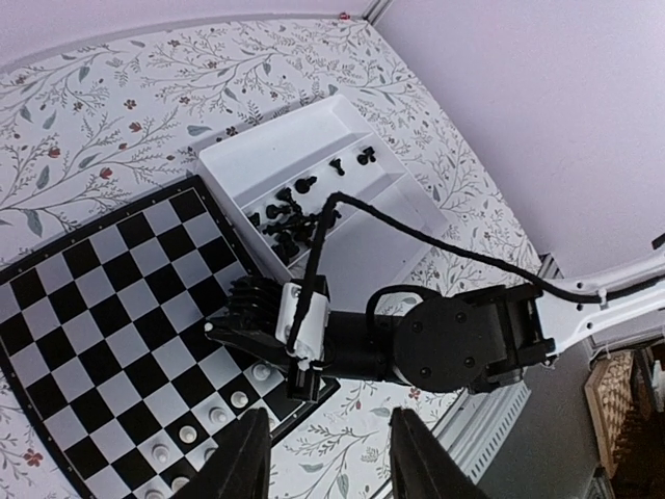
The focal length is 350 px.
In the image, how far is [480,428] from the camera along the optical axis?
1.451 ft

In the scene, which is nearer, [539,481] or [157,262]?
[157,262]

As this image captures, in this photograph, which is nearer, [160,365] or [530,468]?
[160,365]

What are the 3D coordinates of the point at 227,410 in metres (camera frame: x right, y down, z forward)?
(-0.096, 0.154, 0.297)

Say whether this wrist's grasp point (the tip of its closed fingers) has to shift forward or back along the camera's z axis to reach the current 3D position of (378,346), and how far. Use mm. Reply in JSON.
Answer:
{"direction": "forward", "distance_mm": 168}

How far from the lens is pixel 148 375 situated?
10.83 inches

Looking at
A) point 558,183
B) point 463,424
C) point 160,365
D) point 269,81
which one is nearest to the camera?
point 160,365

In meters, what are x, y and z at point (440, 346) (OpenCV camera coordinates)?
(0.063, 0.059, 0.191)

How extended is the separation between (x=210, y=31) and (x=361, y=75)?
0.29 metres

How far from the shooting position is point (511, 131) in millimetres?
677

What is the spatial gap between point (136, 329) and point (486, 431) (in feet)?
1.59

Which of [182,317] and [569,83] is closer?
[182,317]

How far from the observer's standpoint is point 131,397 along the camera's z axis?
0.26 m

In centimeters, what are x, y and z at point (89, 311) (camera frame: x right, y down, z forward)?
(-21.9, 6.1, 26.9)

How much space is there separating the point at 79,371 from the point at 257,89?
431 millimetres

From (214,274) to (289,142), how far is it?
0.22m

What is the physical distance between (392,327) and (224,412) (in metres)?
0.17

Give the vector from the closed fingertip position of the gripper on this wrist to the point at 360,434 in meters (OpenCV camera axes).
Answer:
(0.034, 0.164, 0.271)

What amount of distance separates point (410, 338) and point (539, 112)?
0.66 metres

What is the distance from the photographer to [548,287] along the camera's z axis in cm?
24.5

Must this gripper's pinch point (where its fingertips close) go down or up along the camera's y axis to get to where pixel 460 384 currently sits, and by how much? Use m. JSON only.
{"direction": "down", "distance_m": 0.029}

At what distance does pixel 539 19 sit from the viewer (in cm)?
51.9

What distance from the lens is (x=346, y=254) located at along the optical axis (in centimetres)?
44.5

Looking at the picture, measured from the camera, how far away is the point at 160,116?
393 millimetres

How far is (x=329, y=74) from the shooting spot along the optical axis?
57.8cm

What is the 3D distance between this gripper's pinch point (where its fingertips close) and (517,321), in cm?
21.6

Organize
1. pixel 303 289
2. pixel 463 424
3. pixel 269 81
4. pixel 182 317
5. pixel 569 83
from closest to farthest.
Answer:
pixel 303 289 → pixel 182 317 → pixel 463 424 → pixel 269 81 → pixel 569 83
